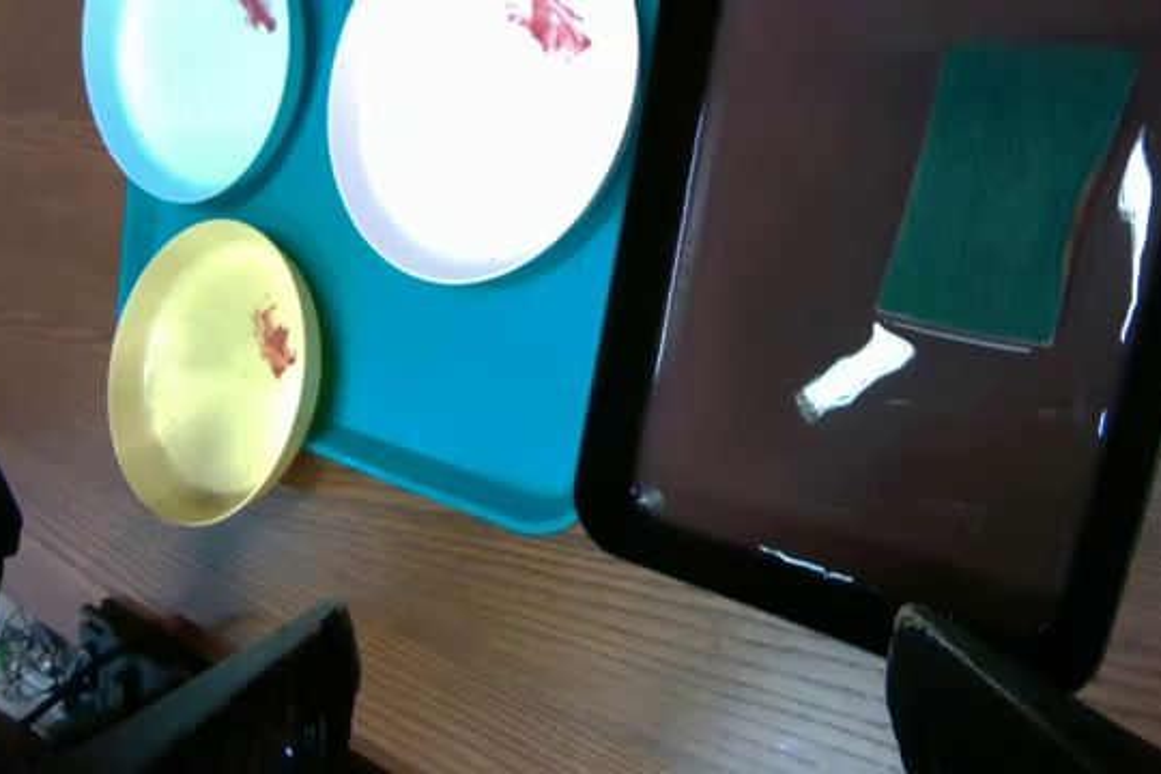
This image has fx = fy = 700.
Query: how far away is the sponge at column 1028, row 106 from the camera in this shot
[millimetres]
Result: approx. 217mm
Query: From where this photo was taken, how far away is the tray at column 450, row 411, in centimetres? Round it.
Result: approx. 37cm
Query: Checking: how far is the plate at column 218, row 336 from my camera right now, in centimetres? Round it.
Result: approx. 45cm
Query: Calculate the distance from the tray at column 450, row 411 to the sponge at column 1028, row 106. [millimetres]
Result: approx. 284mm
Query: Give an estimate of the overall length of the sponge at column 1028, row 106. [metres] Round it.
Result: approx. 0.09m
